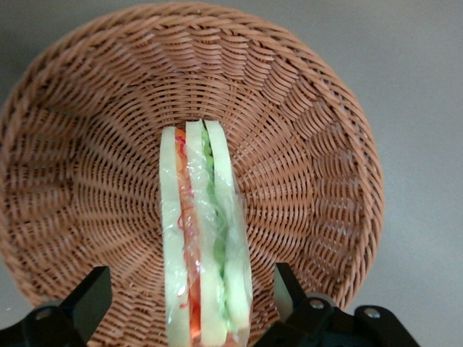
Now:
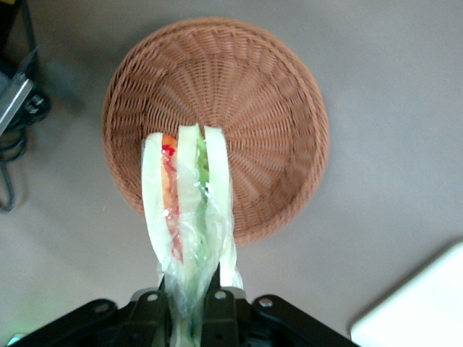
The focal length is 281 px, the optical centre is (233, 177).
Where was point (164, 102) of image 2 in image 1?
[108, 143]
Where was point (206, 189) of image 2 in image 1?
moved
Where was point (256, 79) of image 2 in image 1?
[258, 111]
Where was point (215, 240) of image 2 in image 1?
moved
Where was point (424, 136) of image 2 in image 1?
out of view
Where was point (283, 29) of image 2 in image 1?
[296, 35]
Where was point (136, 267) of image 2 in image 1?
out of view
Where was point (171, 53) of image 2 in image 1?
[118, 63]
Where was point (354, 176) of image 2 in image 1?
[400, 251]
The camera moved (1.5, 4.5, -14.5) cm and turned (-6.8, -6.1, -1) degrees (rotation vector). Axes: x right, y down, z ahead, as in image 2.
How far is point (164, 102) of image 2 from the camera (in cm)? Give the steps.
Match in image 1: (108, 143)
Lens distortion: small
Without the rotation = (108, 143) rotated by (6.8, 6.1, 1) degrees = (141, 109)
Disparity in x = 141 - 164 = -23 px
Pixels from centre = 141 - 233 = -92 px
Depth = (focal length * move right - pixels from centre * move ahead) / disparity = (281 * 1.5 - (-92) * (-14.5)) / (-23) = (421.5 - 1334) / (-23) = -912.5 / (-23) = 39.7 cm
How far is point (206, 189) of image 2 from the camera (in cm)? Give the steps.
Match in image 1: it moved, so can't triangulate
Depth by eye: about 13.6 cm
